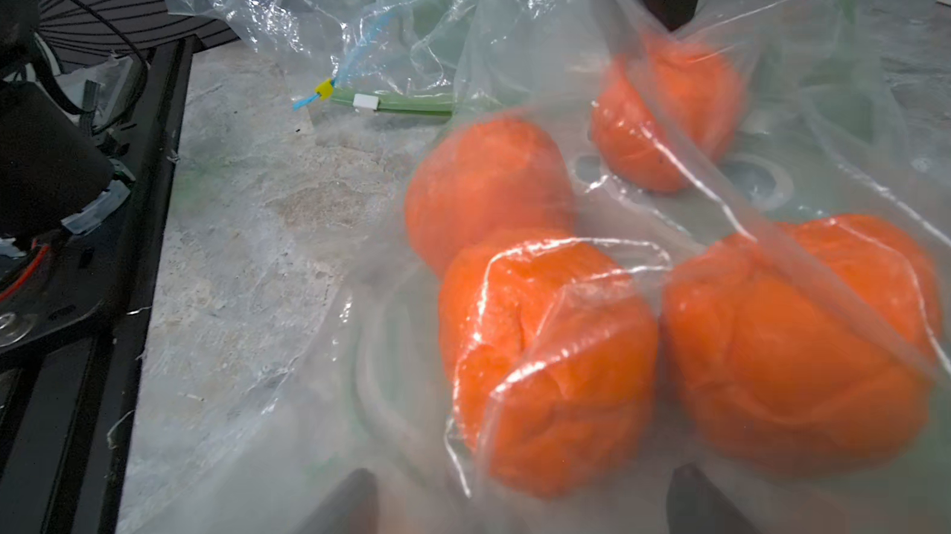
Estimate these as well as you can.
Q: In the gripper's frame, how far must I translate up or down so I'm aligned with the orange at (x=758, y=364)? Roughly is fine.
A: It's 2 cm up.
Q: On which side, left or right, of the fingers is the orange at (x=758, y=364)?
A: It's right for the orange at (x=758, y=364).
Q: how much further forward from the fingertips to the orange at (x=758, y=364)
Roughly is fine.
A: That'd be 2 cm.
